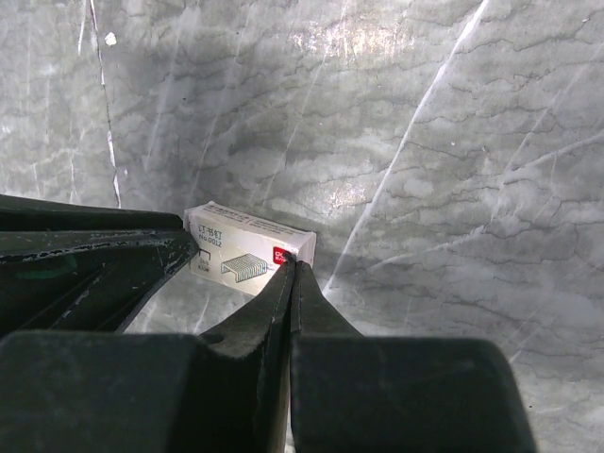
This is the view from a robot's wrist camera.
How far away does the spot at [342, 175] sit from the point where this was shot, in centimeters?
approx. 14.5 cm
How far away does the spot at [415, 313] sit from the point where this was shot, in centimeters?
approx. 15.0 cm
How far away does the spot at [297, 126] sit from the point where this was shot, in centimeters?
approx. 14.6 cm
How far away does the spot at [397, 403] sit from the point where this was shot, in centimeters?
approx. 3.0 cm
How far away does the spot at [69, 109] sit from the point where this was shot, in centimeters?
approx. 19.2 cm
